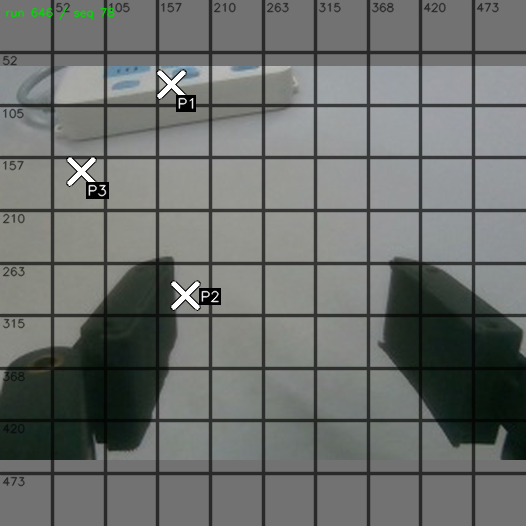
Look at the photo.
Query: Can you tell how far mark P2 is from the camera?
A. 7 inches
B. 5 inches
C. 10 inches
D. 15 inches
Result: A.
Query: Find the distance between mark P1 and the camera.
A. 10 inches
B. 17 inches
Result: A.
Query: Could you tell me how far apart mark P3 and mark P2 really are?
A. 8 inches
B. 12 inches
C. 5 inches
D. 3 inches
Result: C.
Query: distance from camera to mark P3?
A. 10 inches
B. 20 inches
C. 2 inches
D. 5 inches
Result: A.
